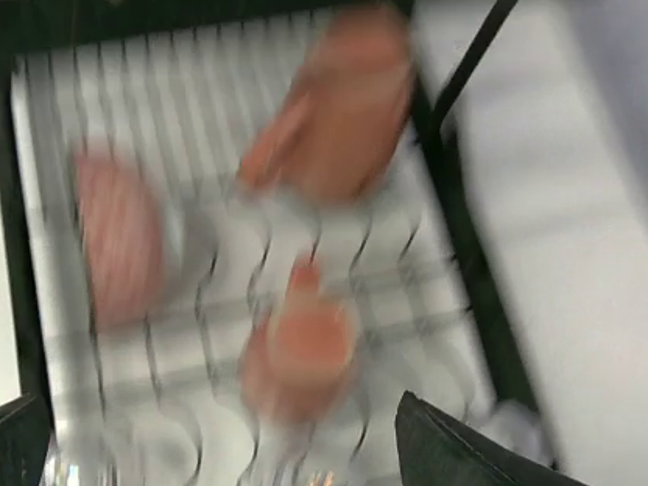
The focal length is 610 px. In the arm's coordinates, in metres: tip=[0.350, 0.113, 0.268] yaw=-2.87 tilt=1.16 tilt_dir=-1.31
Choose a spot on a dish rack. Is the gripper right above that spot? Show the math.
Dish rack: pixel (175, 73)
Going straight down, the gripper lands at: (231, 475)
Gap right in the image ≈ -0.045 m
Gap up in the image ≈ 0.295 m
Image right, in the arm's axes = (cos(yaw), sin(yaw)) = (cos(-2.87), sin(-2.87)) = (-0.963, -0.268)
Image up, in the arm's axes = (-sin(yaw), cos(yaw)) = (0.268, -0.963)
Move = gap right · image right + gap up · image up = -0.045 · (-0.963, -0.268) + 0.295 · (0.268, -0.963) = (0.122, -0.272) m
Target = tip + move = (0.350, 0.113) + (0.122, -0.272) = (0.472, -0.159) m
Length of the move = √(0.122² + (-0.272)²) = 0.298 m
Lined up (within 0.02 m)? 0.298 ≥ 0.02, so no
